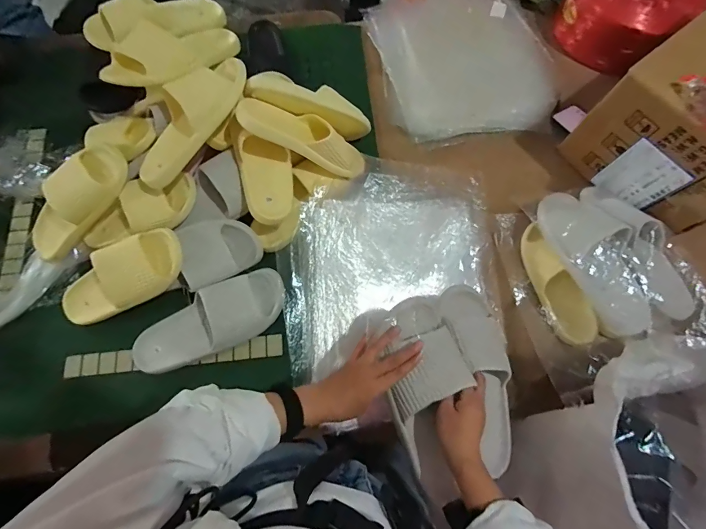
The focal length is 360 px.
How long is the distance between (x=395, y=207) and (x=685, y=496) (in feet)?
2.36

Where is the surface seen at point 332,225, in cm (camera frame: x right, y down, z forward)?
(-3.8, -7.3, 65.9)

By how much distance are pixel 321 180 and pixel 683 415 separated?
80.0cm

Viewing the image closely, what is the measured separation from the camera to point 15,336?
2.187ft

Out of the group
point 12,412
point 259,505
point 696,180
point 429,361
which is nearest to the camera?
point 259,505

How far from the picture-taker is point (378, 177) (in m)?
0.75

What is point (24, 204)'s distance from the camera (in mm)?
726

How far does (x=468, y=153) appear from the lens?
2.455ft

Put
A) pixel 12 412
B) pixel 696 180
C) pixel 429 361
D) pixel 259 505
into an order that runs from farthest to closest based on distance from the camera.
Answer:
1. pixel 12 412
2. pixel 696 180
3. pixel 429 361
4. pixel 259 505

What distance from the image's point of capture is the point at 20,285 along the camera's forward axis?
0.67 meters

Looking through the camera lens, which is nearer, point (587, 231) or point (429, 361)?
point (429, 361)

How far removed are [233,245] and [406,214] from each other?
33.6 cm

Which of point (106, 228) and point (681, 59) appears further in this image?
point (106, 228)

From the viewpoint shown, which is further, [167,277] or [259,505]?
[167,277]

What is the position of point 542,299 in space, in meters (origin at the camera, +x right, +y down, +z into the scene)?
(0.358, 0.066, 0.667)

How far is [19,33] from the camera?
2.742 feet

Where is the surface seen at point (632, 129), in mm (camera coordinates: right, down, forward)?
(485, -235, 604)

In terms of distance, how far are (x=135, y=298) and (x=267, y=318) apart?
22.7cm

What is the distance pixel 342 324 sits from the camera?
63.4cm

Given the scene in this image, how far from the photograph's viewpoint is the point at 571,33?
33.11 inches

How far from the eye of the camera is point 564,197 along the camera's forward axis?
676 millimetres

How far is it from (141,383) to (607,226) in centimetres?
89.6

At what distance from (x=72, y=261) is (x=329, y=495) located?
0.64 meters
